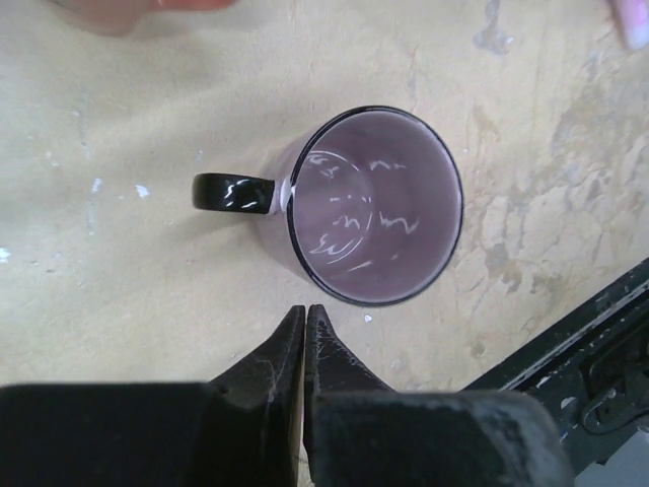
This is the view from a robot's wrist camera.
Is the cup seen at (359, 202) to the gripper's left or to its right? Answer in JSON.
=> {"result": "right"}
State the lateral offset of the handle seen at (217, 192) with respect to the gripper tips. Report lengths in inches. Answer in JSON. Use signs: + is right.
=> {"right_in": -1.4}
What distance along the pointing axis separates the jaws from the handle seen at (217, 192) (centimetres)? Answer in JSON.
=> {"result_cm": 4.1}
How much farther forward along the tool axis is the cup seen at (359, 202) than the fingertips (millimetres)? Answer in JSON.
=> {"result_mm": 107}
